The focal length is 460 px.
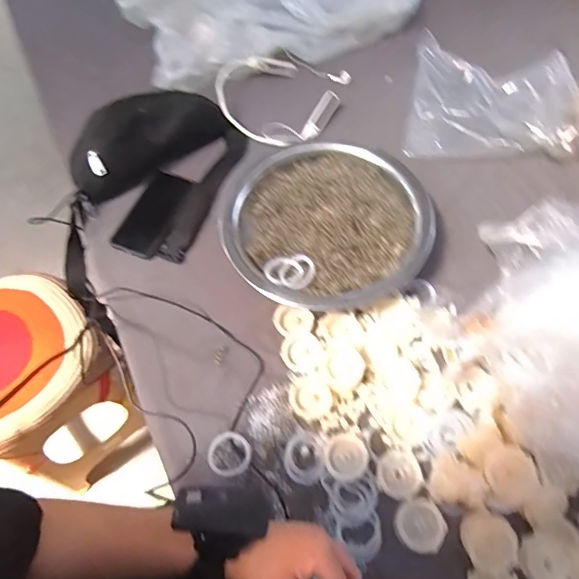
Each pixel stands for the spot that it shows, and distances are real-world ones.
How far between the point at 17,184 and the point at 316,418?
5.325 ft

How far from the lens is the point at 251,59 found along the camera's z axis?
889mm

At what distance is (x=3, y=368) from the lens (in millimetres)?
826

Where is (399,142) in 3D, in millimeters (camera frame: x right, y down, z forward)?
(200, -268, 838)

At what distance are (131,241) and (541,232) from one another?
595mm

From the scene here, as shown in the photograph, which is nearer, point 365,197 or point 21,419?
point 365,197

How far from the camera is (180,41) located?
0.88m

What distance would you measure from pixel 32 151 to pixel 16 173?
0.359 ft

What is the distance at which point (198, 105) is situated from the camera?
2.571 feet

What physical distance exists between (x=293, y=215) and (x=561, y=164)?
50.2 centimetres

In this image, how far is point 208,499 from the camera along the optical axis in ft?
1.09

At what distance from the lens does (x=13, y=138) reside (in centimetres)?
177.8

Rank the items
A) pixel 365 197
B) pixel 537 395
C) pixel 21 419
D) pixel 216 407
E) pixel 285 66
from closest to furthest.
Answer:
pixel 537 395
pixel 216 407
pixel 365 197
pixel 21 419
pixel 285 66

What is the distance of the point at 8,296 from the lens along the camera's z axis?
901 millimetres

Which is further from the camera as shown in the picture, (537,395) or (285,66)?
(285,66)

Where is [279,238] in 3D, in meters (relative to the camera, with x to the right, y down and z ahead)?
(-0.016, -0.081, 0.735)

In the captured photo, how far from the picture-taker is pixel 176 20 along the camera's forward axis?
0.91 meters

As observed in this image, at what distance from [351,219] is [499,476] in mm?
391

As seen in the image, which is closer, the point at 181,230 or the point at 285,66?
the point at 181,230

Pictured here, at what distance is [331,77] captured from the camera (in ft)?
3.03

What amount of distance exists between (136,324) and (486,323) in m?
0.49

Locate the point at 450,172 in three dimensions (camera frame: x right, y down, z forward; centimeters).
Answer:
(28.3, -20.6, 81.0)

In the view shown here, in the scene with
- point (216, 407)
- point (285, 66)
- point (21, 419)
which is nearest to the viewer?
point (216, 407)
